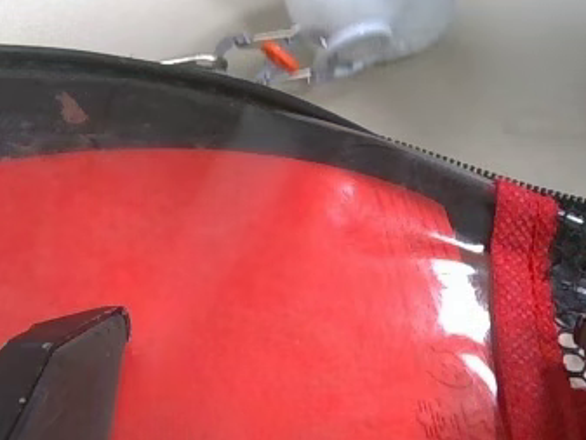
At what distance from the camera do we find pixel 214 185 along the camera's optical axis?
140 millimetres

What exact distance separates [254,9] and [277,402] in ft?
0.464

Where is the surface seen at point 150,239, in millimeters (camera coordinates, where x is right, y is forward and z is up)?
(-26, 127, -3)

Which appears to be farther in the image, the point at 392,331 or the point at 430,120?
the point at 430,120

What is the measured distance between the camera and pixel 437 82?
0.641ft

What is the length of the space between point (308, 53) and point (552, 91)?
70mm

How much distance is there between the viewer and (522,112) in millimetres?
190

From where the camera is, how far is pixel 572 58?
21.2cm

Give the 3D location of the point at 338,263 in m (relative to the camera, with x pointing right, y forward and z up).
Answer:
(0.008, 0.125, -0.008)

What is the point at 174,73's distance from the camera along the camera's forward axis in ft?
0.475

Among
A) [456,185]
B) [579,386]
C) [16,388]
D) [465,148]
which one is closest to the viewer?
[16,388]

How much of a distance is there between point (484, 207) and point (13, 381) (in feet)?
0.292

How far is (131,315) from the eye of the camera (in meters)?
0.116

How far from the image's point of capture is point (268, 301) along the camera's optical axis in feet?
0.392

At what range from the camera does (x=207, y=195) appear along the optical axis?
0.138 m

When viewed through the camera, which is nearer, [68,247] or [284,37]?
[68,247]

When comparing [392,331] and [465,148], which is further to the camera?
[465,148]

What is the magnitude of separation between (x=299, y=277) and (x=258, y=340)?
0.59 inches

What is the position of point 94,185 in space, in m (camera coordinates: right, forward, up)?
(-0.037, 0.131, 0.007)

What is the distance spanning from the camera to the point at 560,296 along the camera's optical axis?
0.382ft

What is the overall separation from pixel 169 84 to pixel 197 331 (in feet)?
0.183

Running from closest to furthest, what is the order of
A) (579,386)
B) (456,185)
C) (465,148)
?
(579,386) → (456,185) → (465,148)
